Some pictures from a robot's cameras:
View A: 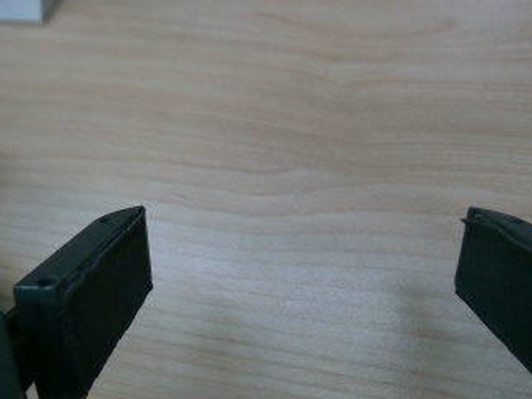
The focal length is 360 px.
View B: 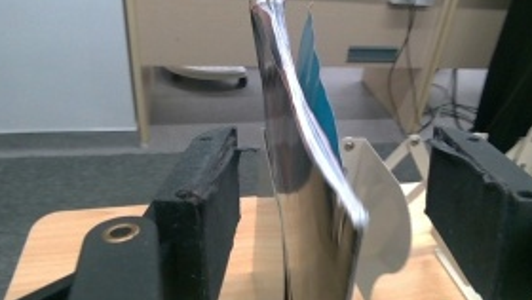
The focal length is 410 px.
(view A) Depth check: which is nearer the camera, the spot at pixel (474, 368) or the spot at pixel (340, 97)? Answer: It looks like the spot at pixel (474, 368) is nearer.
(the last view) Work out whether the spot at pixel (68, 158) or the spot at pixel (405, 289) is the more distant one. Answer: The spot at pixel (68, 158) is further.
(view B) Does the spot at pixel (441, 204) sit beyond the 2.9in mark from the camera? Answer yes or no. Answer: Yes.
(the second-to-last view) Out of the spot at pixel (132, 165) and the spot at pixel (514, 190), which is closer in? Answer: It's the spot at pixel (514, 190).
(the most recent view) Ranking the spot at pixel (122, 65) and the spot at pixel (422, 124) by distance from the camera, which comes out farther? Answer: Looks like the spot at pixel (422, 124).
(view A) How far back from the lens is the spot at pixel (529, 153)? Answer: The depth is 5.4in.
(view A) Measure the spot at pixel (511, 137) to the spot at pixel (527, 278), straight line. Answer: I'd say 3.7in.
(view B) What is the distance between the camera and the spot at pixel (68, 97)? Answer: Depth: 59.0in.
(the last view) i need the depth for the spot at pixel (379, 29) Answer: Depth: 61.2in.
